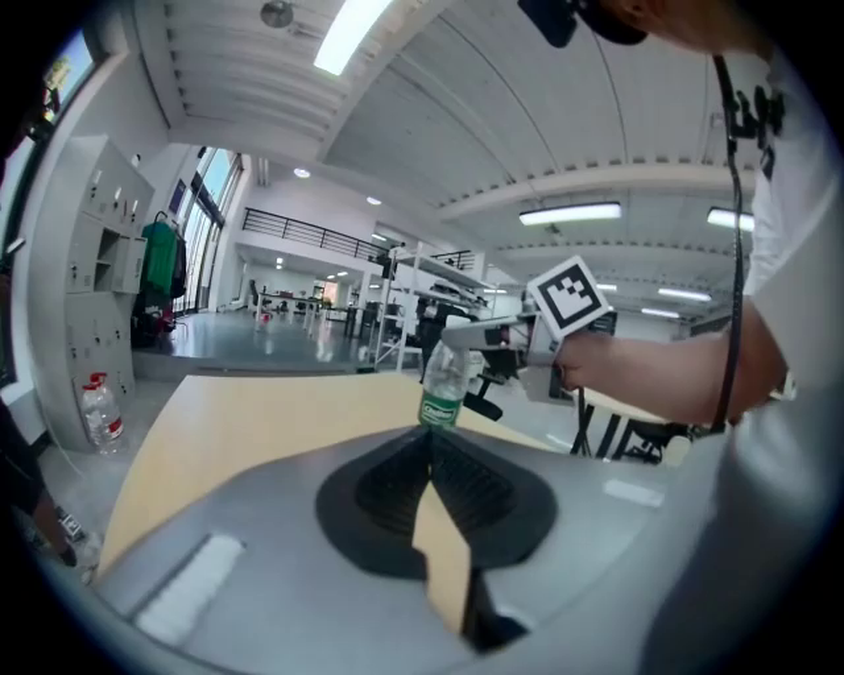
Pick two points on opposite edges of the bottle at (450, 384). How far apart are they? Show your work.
Actual size: about 5.8 cm
Edge pixels: (424, 381), (466, 387)
Apparent size = sqrt((466 - 424)^2 + (387 - 381)^2) = 42 px
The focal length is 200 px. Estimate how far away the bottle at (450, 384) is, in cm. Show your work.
Depth = focal length * actual size / apparent size = 200 * 5.8 / 42 = 27.6 cm
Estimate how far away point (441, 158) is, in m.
1.749
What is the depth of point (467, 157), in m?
1.658
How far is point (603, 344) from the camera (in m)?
0.183
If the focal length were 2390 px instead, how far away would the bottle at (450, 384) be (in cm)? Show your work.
Depth = focal length * actual size / apparent size = 2390 * 5.8 / 42 = 330.0 cm
